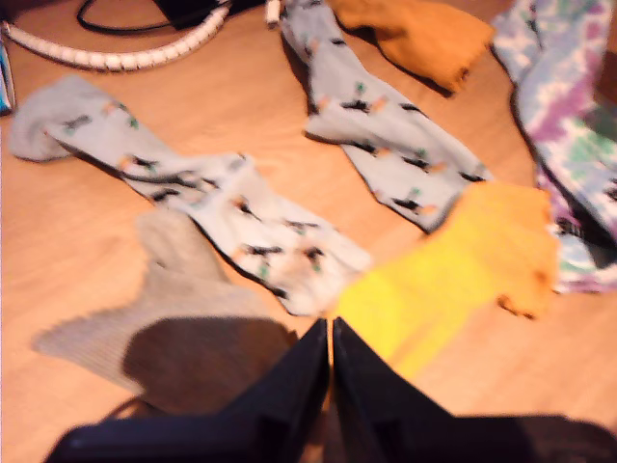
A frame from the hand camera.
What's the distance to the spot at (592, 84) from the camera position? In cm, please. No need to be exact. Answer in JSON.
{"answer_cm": 38}
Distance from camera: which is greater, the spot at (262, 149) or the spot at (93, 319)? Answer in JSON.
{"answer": "spot at (262, 149)"}
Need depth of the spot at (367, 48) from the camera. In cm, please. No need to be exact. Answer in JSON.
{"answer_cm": 41}
